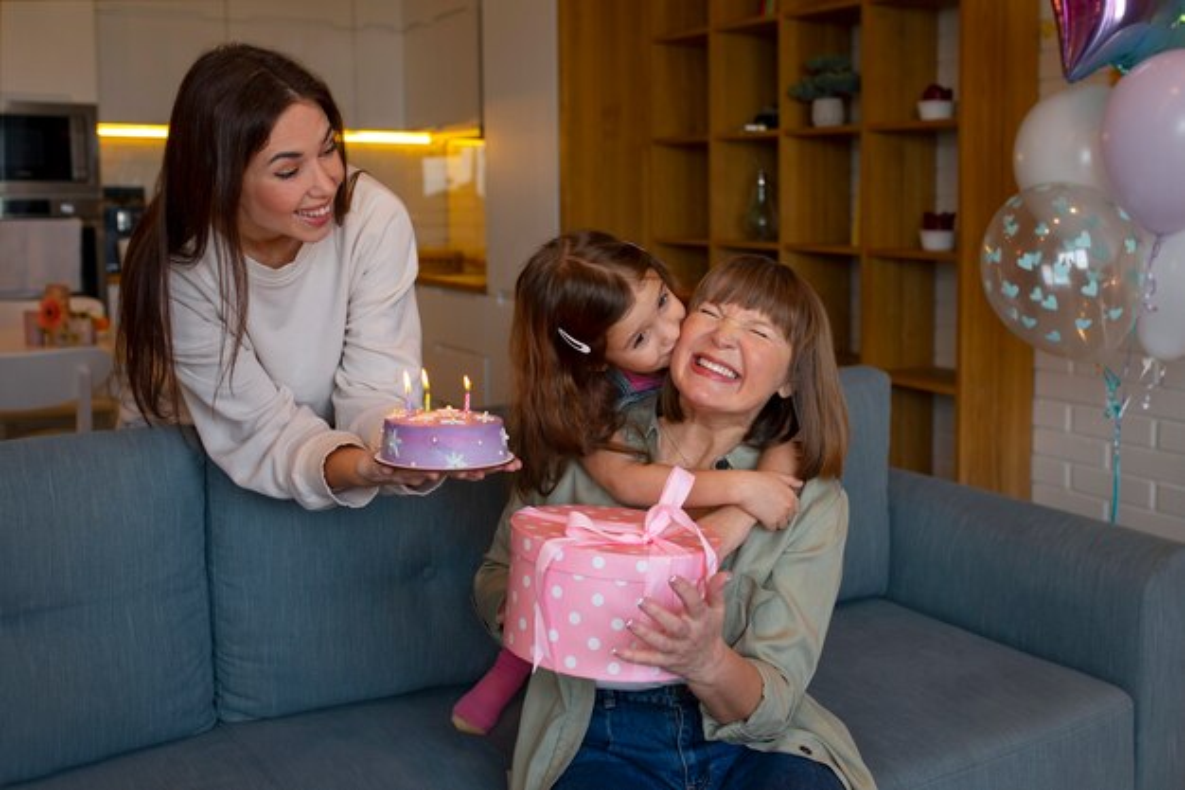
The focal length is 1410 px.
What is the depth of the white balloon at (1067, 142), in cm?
275.6
